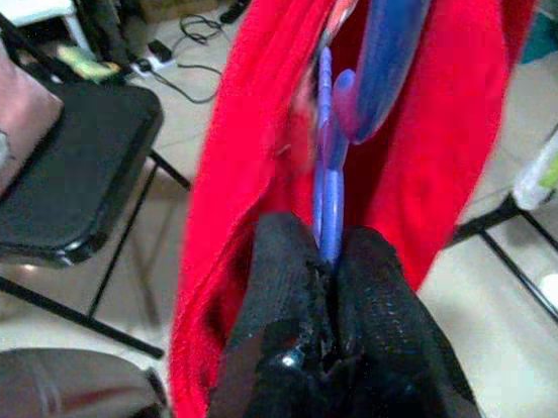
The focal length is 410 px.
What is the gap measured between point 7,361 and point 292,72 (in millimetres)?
371

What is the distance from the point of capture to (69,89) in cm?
85.0

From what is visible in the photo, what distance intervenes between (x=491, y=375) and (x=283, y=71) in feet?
2.83

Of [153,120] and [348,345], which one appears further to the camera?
[153,120]

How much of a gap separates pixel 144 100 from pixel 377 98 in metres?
0.84

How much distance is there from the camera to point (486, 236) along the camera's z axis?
94.4 cm

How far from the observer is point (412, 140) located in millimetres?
114

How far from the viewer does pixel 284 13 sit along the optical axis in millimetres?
99

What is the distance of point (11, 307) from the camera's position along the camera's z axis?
93.7 cm

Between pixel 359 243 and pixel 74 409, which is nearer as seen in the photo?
pixel 359 243

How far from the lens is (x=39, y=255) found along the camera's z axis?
616 millimetres

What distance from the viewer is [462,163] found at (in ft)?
0.37

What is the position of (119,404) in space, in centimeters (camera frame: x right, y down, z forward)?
(-17.0, 20.9, 44.1)

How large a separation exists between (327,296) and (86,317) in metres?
0.83

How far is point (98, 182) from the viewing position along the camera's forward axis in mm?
685

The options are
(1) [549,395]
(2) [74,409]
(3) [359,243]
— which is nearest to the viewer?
(3) [359,243]

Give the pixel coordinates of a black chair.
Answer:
(59, 179)

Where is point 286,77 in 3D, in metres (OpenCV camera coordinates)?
(0.002, -0.032, 0.098)
